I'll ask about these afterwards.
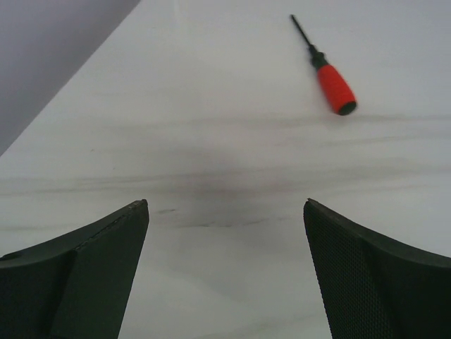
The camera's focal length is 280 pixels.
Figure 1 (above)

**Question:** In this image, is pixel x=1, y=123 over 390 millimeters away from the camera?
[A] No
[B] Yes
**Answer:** A

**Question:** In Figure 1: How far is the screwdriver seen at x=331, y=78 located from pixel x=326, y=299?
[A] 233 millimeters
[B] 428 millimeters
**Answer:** A

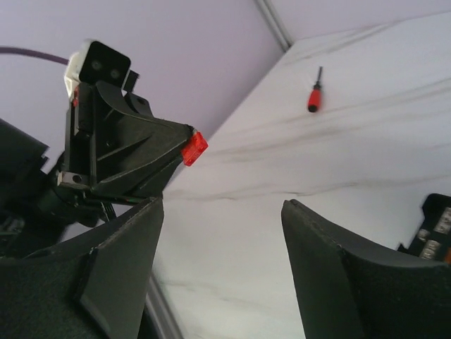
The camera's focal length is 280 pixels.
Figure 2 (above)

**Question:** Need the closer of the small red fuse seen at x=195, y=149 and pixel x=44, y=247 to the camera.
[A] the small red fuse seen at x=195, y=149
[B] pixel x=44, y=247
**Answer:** A

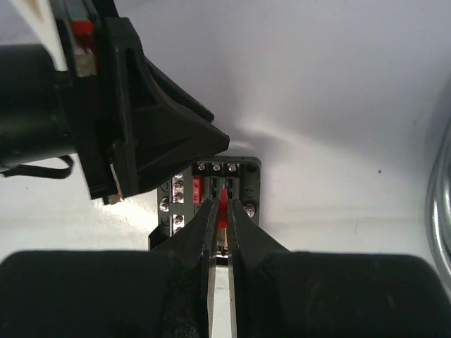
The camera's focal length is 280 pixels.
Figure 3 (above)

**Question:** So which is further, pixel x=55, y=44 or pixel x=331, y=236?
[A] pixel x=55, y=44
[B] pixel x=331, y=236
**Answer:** B

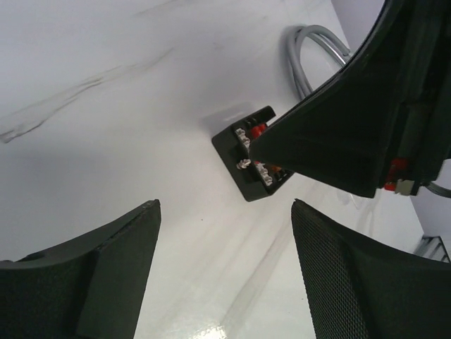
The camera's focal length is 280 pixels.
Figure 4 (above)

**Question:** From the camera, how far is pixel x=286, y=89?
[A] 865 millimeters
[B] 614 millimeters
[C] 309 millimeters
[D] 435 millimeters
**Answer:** D

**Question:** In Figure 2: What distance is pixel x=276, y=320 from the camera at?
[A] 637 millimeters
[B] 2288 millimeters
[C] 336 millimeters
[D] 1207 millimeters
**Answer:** C

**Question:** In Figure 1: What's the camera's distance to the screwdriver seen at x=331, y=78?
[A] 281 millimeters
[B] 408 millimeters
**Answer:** A

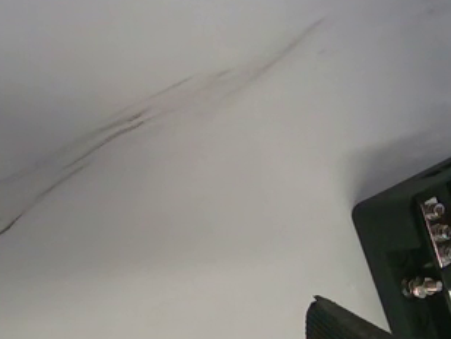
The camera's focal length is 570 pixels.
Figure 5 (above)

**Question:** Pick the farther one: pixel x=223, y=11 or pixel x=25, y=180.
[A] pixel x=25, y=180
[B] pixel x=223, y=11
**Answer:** B

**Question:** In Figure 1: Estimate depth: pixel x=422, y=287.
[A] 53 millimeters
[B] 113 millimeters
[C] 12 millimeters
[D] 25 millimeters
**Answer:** A

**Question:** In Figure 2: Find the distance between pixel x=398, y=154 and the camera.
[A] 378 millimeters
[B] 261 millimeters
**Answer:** A

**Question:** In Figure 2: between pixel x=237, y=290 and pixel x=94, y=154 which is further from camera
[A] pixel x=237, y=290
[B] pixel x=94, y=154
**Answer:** A

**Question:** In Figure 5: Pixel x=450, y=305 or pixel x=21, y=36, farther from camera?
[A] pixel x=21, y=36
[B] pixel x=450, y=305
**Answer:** B

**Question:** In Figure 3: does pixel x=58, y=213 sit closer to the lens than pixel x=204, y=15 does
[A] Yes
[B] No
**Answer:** B

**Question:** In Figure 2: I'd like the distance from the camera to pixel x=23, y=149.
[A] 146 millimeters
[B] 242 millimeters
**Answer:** B

